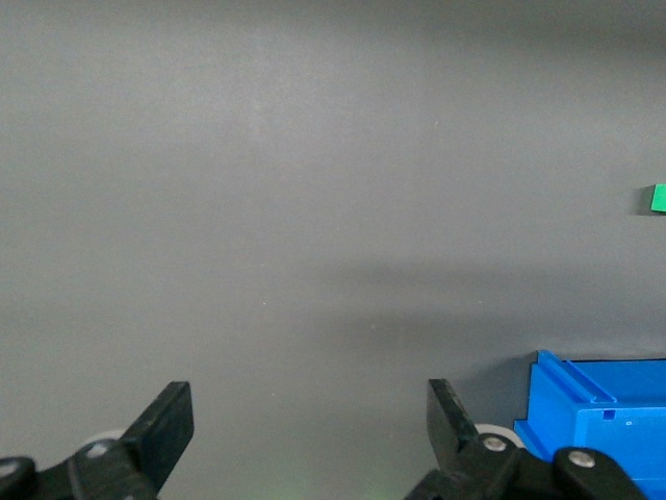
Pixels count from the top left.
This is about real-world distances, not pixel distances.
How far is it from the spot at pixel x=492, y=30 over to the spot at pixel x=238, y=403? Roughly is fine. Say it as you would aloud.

Sixty-two centimetres

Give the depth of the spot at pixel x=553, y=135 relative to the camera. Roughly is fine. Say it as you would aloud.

Fifty-three centimetres

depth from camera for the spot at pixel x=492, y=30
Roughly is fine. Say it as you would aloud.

Fifty centimetres

